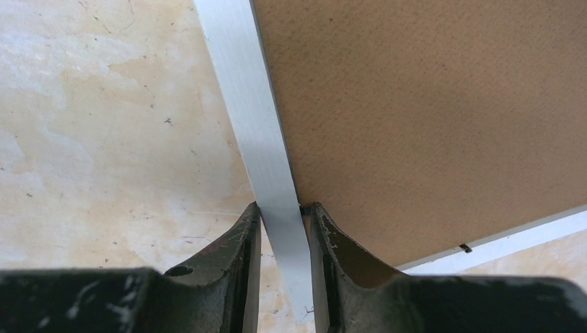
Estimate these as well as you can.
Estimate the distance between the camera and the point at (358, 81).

13 centimeters

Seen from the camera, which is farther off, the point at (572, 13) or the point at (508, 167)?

the point at (508, 167)

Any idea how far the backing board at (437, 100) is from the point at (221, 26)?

10 centimeters

